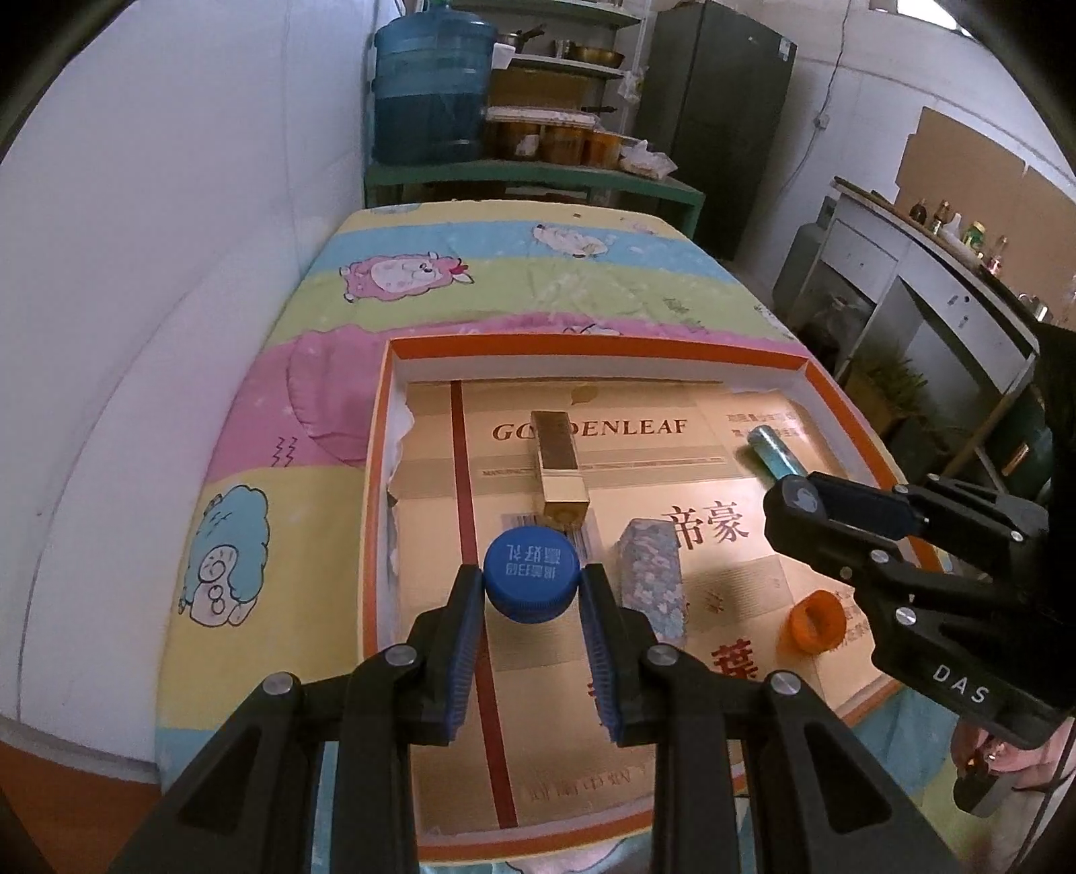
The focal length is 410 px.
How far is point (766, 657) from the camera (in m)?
0.15
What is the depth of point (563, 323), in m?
0.29
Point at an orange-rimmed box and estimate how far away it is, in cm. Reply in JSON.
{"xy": [532, 778], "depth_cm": 11.4}
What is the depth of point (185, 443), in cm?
16.3
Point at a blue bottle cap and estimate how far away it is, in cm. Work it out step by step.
Location: (532, 565)
Edge pixels: (531, 526), (531, 623)
Size in the image = 623 - 526 = 97 px
True size ≈ 3.0 cm
Depth = focal length × true size / size in the image = 410 × 3.0 / 97 = 12.7 cm
